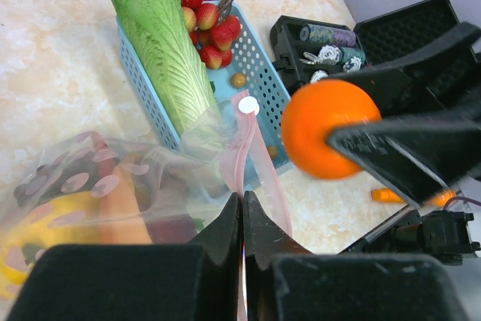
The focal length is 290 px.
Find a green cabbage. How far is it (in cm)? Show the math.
Pixel: (151, 18)
Endpoints: (144, 68), (194, 47)
Apparent span = sqrt((194 - 144)^2 + (68 - 47)^2) = 54 px
True span ≈ 6.9 cm
Depth = focal length * true span / apparent span = 290 * 6.9 / 54 = 37.1 cm
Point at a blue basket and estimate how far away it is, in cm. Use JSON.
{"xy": [252, 63], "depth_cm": 50.2}
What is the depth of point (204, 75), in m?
0.387
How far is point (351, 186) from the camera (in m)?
0.591
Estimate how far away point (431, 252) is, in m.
0.488
